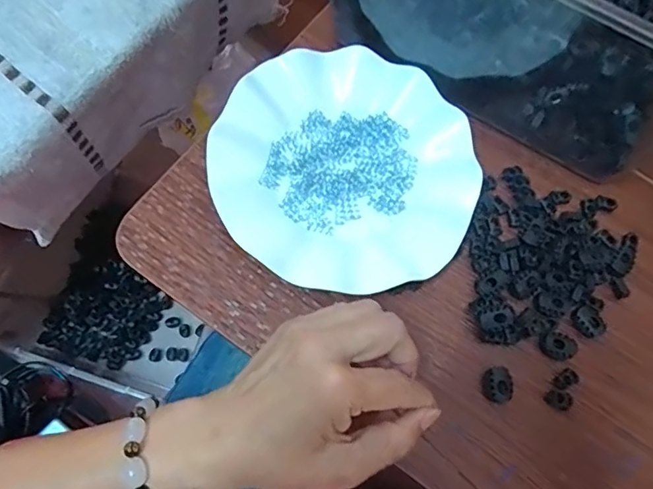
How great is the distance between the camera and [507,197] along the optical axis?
14.50 inches

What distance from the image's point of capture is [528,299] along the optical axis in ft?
1.127

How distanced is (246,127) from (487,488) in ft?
0.934

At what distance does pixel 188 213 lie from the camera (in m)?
0.353

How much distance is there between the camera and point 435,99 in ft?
1.226

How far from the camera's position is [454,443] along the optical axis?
31.5 centimetres

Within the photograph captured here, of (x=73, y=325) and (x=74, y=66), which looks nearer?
(x=74, y=66)

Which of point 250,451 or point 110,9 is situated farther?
point 110,9

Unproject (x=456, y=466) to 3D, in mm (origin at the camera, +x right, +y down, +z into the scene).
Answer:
(81, 138, 310)

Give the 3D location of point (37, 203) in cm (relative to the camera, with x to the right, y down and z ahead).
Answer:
(-26.0, -3.6, 45.0)

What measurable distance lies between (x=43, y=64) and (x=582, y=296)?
444 millimetres

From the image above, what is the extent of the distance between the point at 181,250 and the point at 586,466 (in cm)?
29.4

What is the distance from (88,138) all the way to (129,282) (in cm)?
41.3

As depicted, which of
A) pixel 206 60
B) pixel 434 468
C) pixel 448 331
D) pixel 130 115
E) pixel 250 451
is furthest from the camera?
pixel 206 60

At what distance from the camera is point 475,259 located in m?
0.352

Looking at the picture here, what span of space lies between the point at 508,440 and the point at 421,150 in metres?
0.206

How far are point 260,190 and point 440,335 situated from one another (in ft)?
0.521

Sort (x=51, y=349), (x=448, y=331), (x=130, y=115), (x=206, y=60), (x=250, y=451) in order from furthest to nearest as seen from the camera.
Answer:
1. (x=51, y=349)
2. (x=206, y=60)
3. (x=130, y=115)
4. (x=448, y=331)
5. (x=250, y=451)

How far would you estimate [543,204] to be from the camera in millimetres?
369

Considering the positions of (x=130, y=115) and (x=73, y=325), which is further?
(x=73, y=325)

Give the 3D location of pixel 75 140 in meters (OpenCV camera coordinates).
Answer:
(-0.215, -0.090, 0.429)

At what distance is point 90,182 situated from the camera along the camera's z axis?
0.504 meters

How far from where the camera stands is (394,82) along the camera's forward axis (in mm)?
378
